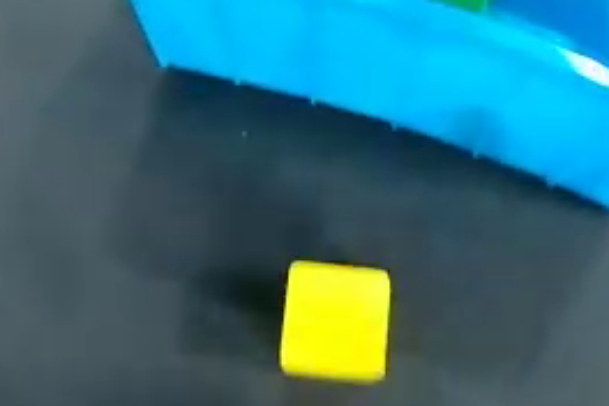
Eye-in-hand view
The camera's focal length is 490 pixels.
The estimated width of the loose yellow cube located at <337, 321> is 1.2 in.
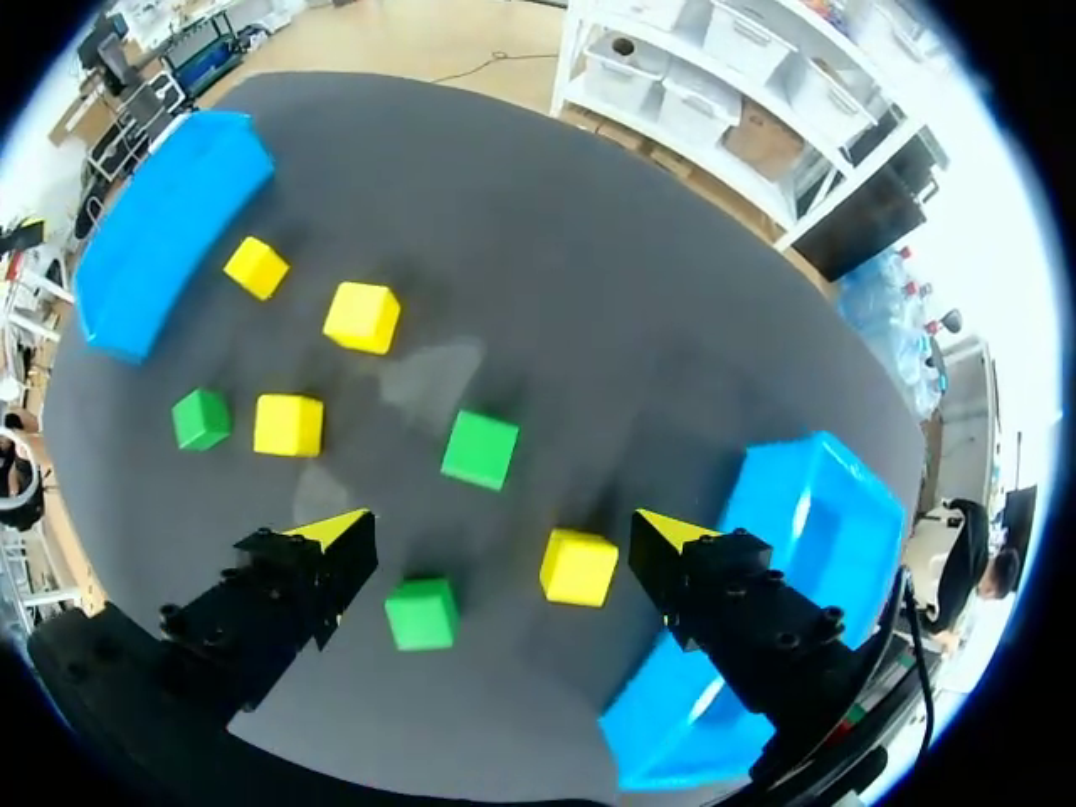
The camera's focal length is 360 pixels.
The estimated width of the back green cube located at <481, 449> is 1.2 in.
